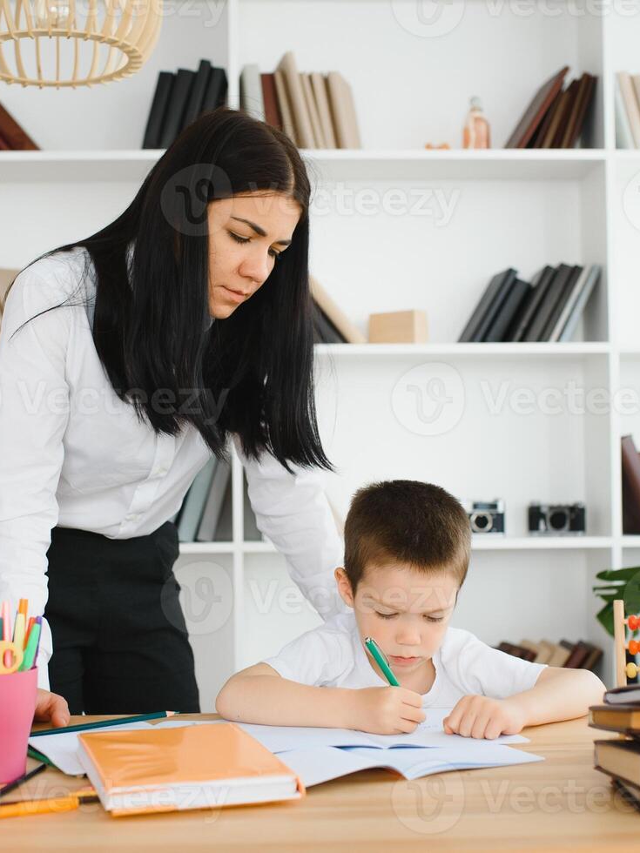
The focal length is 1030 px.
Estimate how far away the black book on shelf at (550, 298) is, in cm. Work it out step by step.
Edge pixels: (569, 265), (526, 341)
Actual span ≈ 25.0 cm
Apparent span = √((569 - 526)² + (341 - 265)²) = 87 px
Distance = focal length · actual span / apparent span = 1030 · 25.0 / 87 = 296.0 cm
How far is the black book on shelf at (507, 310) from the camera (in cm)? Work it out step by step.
Edge pixels: (523, 279), (493, 342)
Actual span ≈ 20.0 cm
Apparent span = √((523 - 493)² + (342 - 279)²) = 70 px
Distance = focal length · actual span / apparent span = 1030 · 20.0 / 70 = 294.3 cm
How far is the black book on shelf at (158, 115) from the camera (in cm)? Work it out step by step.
Edge pixels: (167, 71), (149, 149)
Actual span ≈ 22.5 cm
Apparent span = √((167 - 149)² + (149 - 71)²) = 80 px
Distance = focal length · actual span / apparent span = 1030 · 22.5 / 80 = 289.7 cm
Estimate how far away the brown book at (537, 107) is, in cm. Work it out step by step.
Edge pixels: (563, 67), (514, 149)
Actual span ≈ 27.2 cm
Apparent span = √((563 - 514)² + (149 - 67)²) = 96 px
Distance = focal length · actual span / apparent span = 1030 · 27.2 / 96 = 291.8 cm
